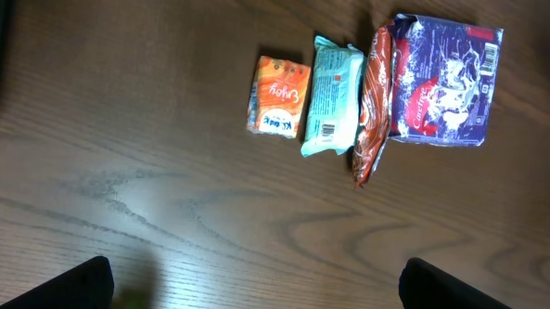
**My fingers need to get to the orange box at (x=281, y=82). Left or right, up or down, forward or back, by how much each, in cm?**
right by 2.6 centimetres, up by 1.7 centimetres, forward by 23.4 centimetres

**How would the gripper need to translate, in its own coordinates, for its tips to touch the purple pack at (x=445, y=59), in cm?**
right by 19.4 centimetres, up by 3.7 centimetres, forward by 25.2 centimetres

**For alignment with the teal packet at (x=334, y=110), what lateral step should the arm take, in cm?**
right by 8.1 centimetres

